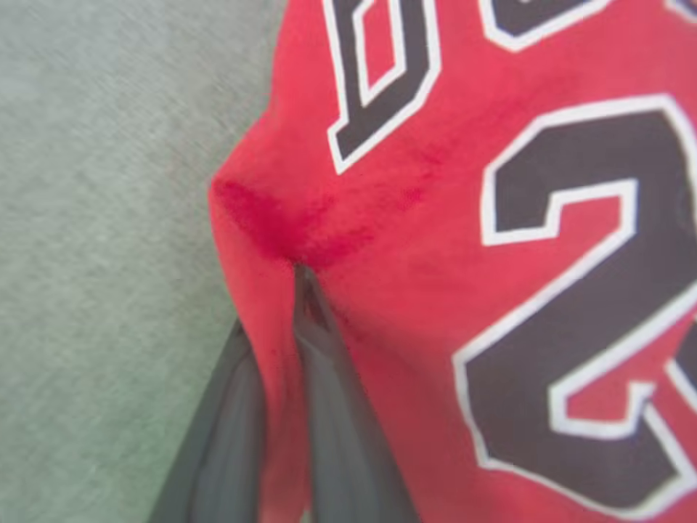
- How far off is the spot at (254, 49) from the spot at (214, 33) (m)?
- 0.015 m
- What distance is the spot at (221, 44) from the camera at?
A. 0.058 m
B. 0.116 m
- B.
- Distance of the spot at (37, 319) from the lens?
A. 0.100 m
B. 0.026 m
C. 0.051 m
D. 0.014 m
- A.
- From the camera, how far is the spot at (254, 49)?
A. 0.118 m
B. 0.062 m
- A.
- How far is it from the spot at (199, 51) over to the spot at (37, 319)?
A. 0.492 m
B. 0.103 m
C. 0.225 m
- B.
